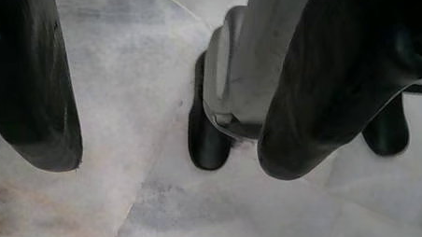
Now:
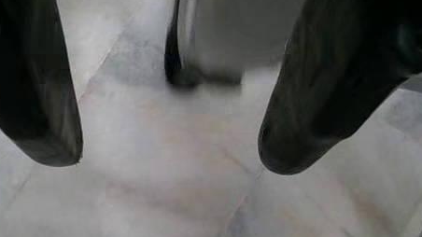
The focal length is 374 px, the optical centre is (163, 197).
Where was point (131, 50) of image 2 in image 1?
[155, 196]
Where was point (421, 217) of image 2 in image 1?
out of view
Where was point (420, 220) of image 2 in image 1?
out of view
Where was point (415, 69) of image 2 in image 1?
on the gripper
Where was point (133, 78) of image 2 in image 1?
[162, 224]
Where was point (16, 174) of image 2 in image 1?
out of view
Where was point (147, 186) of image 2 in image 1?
out of view
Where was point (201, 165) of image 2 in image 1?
out of view
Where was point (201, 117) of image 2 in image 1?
out of view
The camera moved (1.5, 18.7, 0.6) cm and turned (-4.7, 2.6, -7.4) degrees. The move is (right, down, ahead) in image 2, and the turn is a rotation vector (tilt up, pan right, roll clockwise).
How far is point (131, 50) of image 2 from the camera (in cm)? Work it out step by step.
Match in image 1: (155, 196)
Lens distortion: small
Without the rotation = (155, 196) rotated by (4.7, -2.6, 7.4) degrees = (140, 163)
Shift in y = 163 - 50 = 113 px
Pixels from centre = 163 - 197 = -34 px
Depth = (focal length × move down - pixels from centre × move ahead) / shift = (374 × 18.7 - (-34) × 0.6) / 113 = (6993.8 - (-20.4)) / 113 = 7014.2 / 113 = 62.1 cm
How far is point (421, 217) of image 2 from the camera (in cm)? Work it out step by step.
Match in image 1: out of view, so can't triangulate
Depth ≈ 66.2 cm
